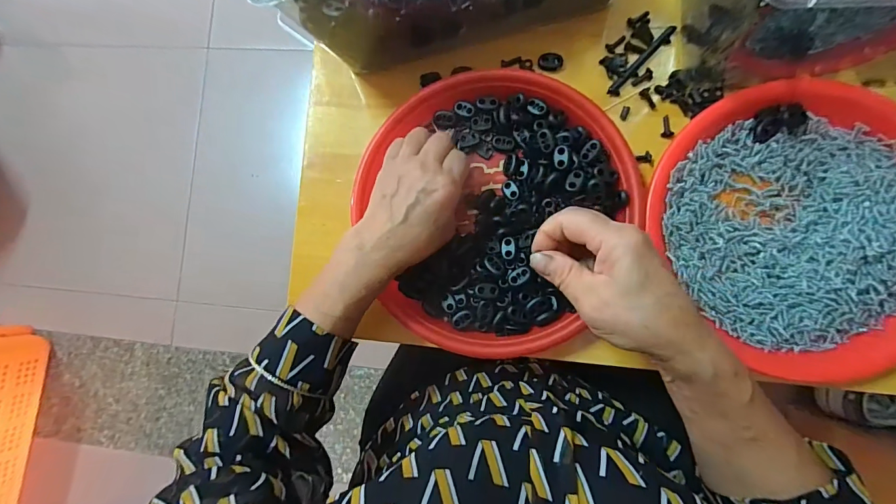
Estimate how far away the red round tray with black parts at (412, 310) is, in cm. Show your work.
Edges: (349, 211), (645, 211)
Physical size: about 25.5 cm
Size in pixels = 645 - 349 = 296 px
Focal length: about 410 px
Depth = focal length * physical size / size in pixels = 410 * 25.5 / 296 = 35.3 cm
